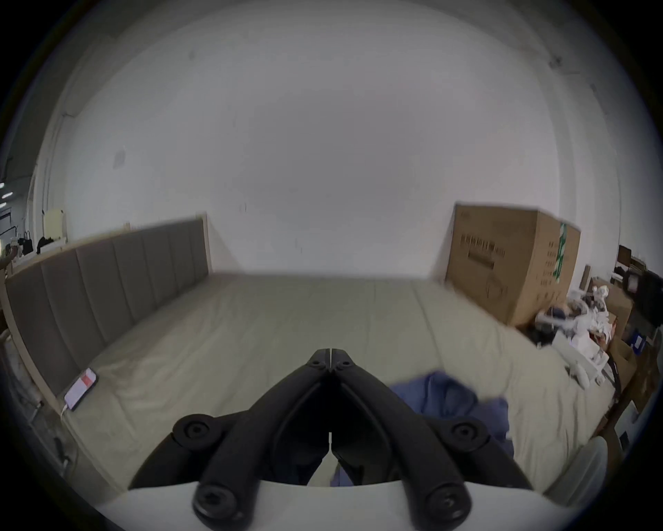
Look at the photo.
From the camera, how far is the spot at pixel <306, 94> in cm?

roughly 82.9 centimetres

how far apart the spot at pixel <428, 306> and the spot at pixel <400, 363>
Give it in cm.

roughly 40.7 centimetres

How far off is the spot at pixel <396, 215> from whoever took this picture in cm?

roughly 105.6 centimetres

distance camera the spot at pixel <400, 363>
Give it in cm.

roughly 46.1 centimetres

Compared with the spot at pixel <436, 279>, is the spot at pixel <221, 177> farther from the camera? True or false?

false

